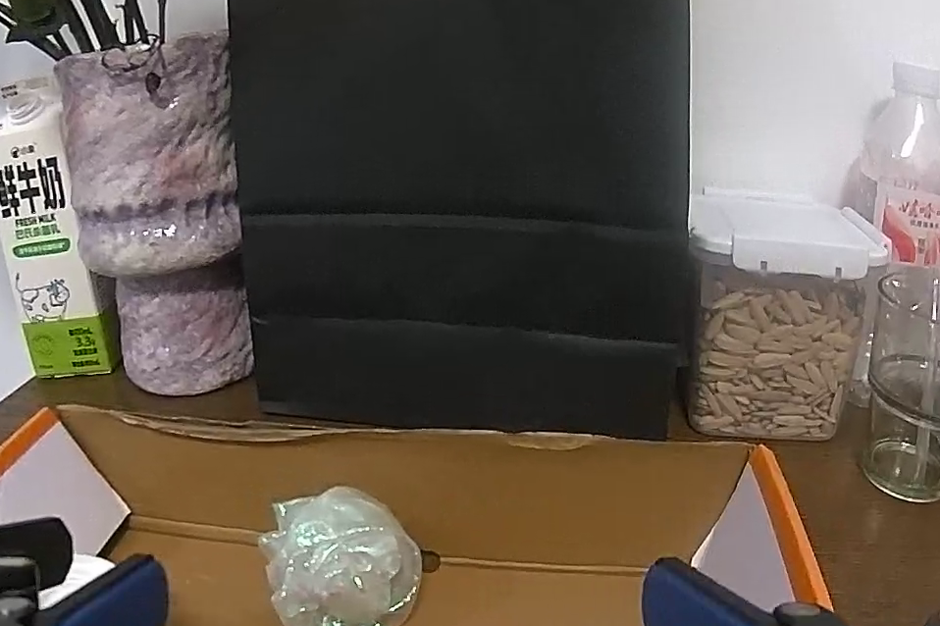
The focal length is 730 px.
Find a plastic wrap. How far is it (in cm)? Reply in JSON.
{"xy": [343, 569], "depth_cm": 26.8}
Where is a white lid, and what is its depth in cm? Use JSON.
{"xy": [757, 232], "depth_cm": 35.5}
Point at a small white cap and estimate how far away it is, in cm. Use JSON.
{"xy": [921, 81], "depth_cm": 33.2}
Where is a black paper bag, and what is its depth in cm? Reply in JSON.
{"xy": [463, 41], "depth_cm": 34.5}
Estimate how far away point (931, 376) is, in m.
0.33
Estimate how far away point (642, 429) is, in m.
0.41
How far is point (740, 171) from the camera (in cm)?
43.7
